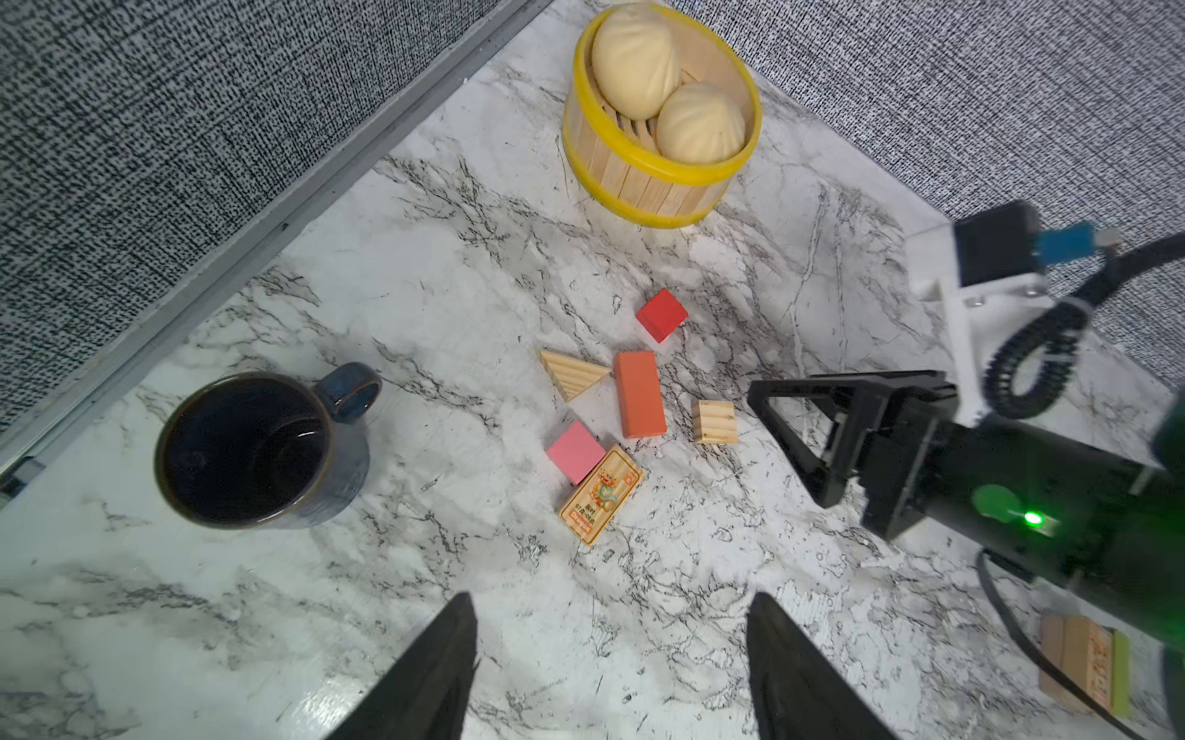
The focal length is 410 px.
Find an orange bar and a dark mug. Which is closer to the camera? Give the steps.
Orange bar: at (636, 368), depth ≈ 31.1 cm
Dark mug: at (261, 445), depth ≈ 22.8 cm
Compare the depths: 22.8 < 31.1
Closer: dark mug
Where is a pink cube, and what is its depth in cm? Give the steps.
Position in the image: (577, 451)
Opposite edges: (559, 468), (593, 437)
Apparent span = √((593 − 559)² + (468 − 437)²) = 46 px
Real span ≈ 3.0 cm
Depth = focal length × real span ÷ apparent span = 410 × 3.0 ÷ 46 = 26.7 cm
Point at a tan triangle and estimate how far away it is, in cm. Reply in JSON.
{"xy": [574, 374], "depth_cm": 29.8}
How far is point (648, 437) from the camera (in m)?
0.314
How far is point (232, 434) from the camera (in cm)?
20.5
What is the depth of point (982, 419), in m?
0.192
